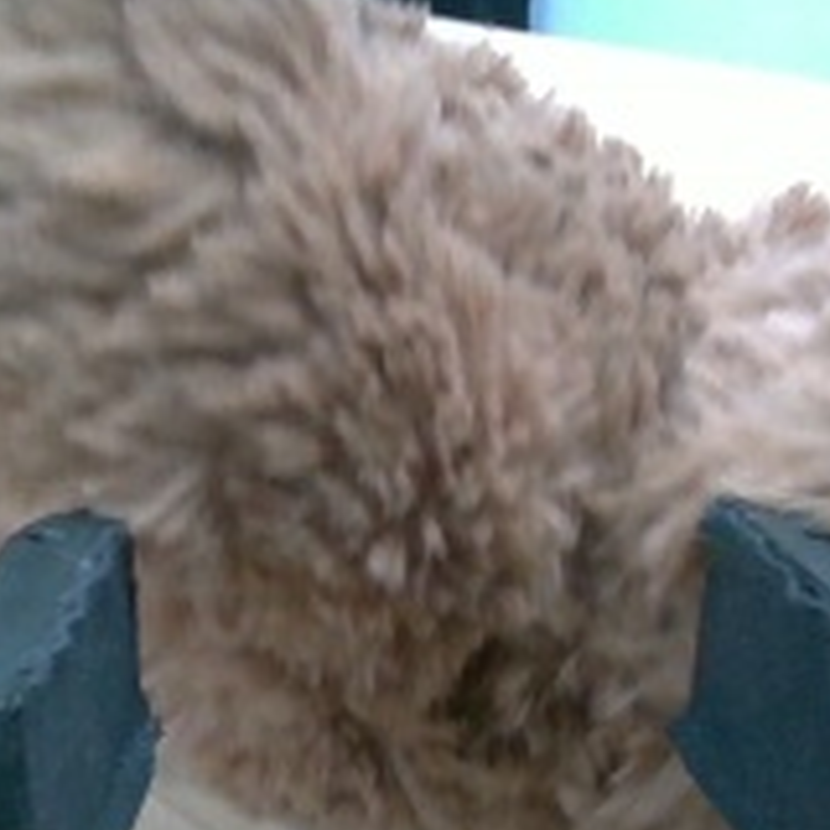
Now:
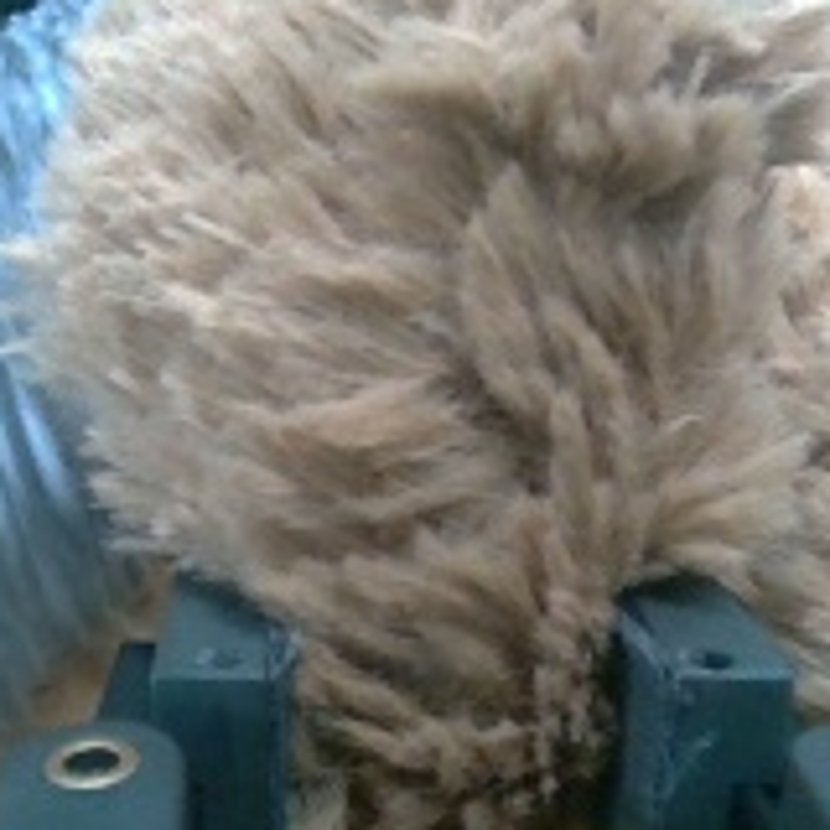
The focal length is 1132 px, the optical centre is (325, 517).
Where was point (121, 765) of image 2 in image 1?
on the gripper
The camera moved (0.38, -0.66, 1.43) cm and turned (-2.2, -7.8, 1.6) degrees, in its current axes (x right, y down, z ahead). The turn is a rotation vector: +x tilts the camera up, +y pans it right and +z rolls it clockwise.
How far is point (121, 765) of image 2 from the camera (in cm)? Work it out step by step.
Match in image 1: it moves with the camera, so can't triangulate
Depth ≈ 7.0 cm
